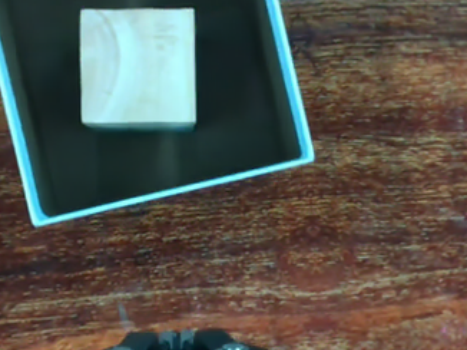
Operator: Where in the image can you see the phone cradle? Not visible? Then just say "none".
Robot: none
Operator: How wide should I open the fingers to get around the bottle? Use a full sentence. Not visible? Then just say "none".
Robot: none
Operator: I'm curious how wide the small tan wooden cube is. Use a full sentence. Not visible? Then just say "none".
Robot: The small tan wooden cube has a width of 60 millimeters.
